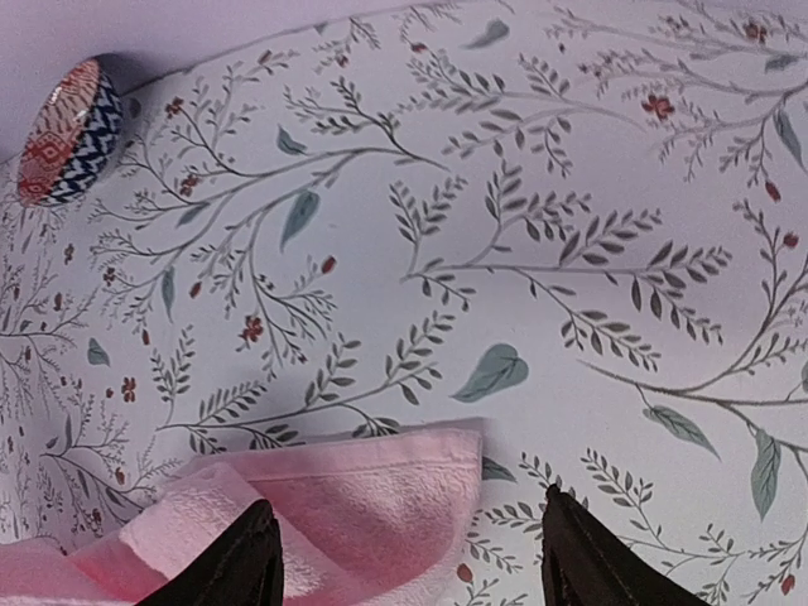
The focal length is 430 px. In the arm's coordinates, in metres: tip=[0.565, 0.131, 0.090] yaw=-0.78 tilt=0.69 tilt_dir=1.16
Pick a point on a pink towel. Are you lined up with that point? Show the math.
Pink towel: at (374, 514)
Where the gripper would land if it went straight down: (463, 464)
Gap right in the picture ≈ -0.040 m
Gap up in the picture ≈ -0.024 m
Picture right, in the arm's axes = (cos(yaw), sin(yaw)) = (cos(-0.78), sin(-0.78)) = (0.711, -0.703)
Picture up, in the arm's axes = (-sin(yaw), cos(yaw)) = (0.703, 0.711)
Move = gap right * picture right + gap up * picture up = -0.040 * (0.711, -0.703) + (-0.024) * (0.703, 0.711) = (-0.045, 0.011) m
Goal = tip + move = (0.565, 0.131) + (-0.045, 0.011) = (0.520, 0.142) m
Length of the move = sqrt((-0.045)^2 + 0.011^2) = 0.046 m
Lined up (within 0.02 m)? 0.046 >= 0.02, so no
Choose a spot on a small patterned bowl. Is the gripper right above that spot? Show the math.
Small patterned bowl: at (91, 135)
Where the gripper would land if it went straight down: (463, 464)
Gap right in the picture ≈ -0.215 m
Gap up in the picture ≈ 0.182 m
Picture right, in the arm's axes = (cos(yaw), sin(yaw)) = (cos(-0.78), sin(-0.78)) = (0.711, -0.703)
Picture up, in the arm's axes = (-sin(yaw), cos(yaw)) = (0.703, 0.711)
Move = gap right * picture right + gap up * picture up = -0.215 * (0.711, -0.703) + 0.182 * (0.703, 0.711) = (-0.025, 0.281) m
Goal = tip + move = (0.565, 0.131) + (-0.025, 0.281) = (0.540, 0.412) m
Length of the move = sqrt((-0.025)^2 + 0.281^2) = 0.282 m
Lined up (within 0.02 m)? 0.282 >= 0.02, so no
